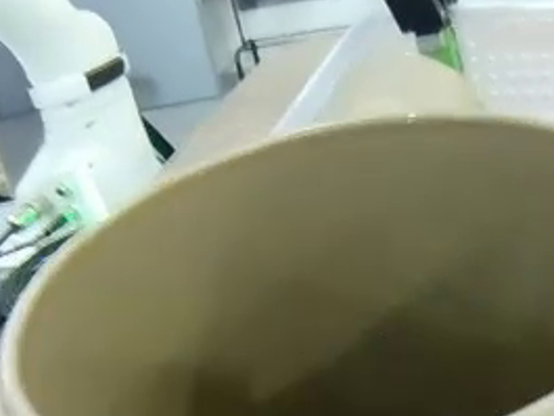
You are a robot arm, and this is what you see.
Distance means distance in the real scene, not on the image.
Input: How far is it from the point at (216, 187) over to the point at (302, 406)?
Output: 4.3 centimeters
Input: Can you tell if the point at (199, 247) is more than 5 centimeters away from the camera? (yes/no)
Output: yes
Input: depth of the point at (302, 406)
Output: 13.1 centimeters
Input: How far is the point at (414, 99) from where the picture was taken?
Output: 33.2 centimeters
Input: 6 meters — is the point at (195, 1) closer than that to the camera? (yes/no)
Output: yes
